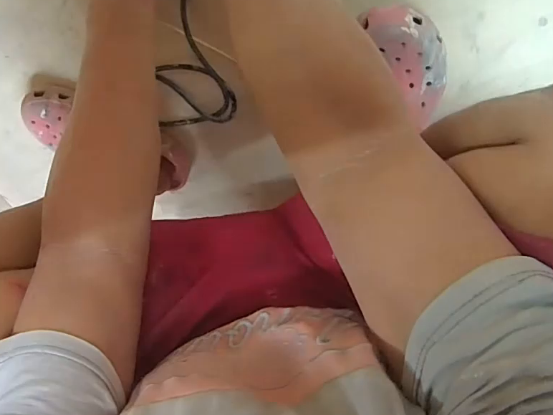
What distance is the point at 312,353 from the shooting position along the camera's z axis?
0.24 m

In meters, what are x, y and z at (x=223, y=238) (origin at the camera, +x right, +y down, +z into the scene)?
(-0.049, 0.029, 0.404)

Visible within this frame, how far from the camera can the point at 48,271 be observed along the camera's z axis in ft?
0.90

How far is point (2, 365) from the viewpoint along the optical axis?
0.23m

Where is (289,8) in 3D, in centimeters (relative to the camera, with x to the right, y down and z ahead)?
(1.2, -11.2, 23.5)

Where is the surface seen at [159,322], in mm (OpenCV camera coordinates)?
(-92, 94, 341)

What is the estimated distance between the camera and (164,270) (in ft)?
1.24

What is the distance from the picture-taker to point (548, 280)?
15.8 centimetres

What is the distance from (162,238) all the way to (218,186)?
207 mm

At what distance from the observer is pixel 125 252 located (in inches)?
11.86

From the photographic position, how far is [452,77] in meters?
0.46

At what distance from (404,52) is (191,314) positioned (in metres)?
0.31

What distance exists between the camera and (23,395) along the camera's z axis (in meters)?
0.21

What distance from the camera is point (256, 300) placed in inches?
13.68
